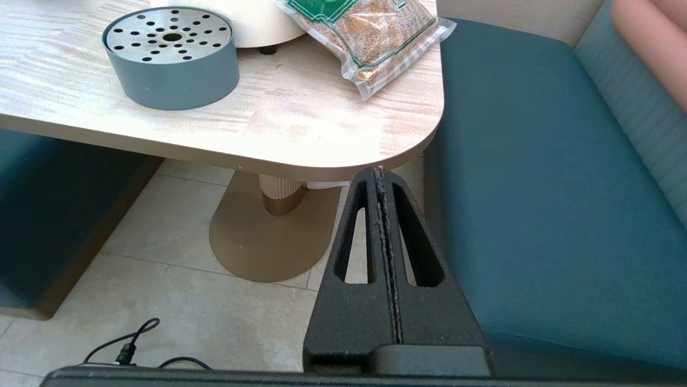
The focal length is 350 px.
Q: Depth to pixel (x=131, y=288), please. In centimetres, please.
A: approximately 94 centimetres
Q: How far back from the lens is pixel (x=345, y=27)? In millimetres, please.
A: approximately 379 millimetres
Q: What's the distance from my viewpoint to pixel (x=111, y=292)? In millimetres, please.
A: approximately 926 millimetres
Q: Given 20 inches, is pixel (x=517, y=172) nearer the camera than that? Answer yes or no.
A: no
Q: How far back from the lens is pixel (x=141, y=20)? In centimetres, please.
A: approximately 36 centimetres
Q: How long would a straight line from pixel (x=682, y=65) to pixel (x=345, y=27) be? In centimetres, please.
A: approximately 96 centimetres
